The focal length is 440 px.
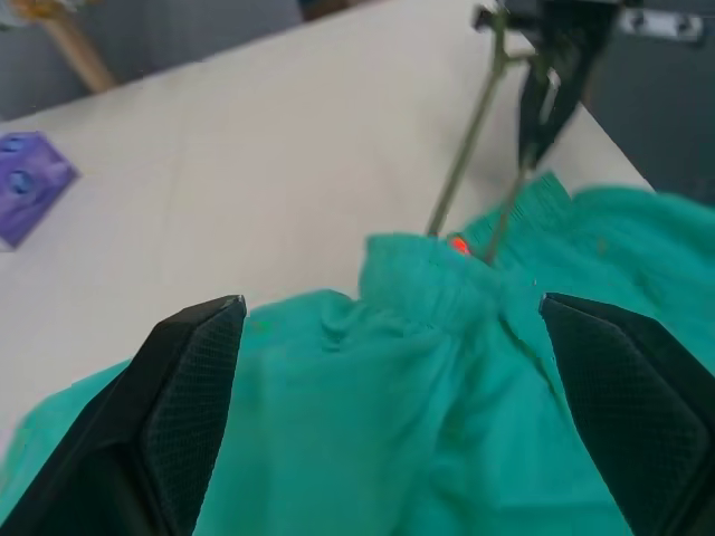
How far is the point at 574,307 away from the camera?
90 millimetres

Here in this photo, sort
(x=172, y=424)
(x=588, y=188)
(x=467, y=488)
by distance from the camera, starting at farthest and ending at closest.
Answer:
1. (x=588, y=188)
2. (x=467, y=488)
3. (x=172, y=424)

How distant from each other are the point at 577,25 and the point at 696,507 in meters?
0.221

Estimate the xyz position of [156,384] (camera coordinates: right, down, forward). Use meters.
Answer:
(-0.029, 0.017, 0.064)

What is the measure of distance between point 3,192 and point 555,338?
524mm

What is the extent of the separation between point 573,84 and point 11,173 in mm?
506

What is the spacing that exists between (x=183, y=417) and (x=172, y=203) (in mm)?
382

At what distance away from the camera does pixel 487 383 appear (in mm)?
209

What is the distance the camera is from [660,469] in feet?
0.214

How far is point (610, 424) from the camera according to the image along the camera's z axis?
0.077 meters

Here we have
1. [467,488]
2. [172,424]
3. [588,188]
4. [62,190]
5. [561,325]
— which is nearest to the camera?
[172,424]

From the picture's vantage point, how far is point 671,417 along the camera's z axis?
63 mm

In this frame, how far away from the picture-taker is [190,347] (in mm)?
73

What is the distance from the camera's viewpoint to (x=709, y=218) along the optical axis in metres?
0.239

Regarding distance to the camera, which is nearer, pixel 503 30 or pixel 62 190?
pixel 503 30

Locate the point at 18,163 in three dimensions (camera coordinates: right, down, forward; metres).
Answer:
(-0.345, -0.109, 0.443)

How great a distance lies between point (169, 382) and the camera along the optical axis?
65mm

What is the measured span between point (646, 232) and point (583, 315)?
0.210 m

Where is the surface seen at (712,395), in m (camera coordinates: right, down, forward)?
(0.050, 0.018, 0.061)

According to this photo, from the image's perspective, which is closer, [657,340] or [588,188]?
[657,340]

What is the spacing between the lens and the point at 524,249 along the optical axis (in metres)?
0.264

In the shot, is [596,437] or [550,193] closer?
[596,437]

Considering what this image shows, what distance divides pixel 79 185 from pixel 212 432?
494 millimetres
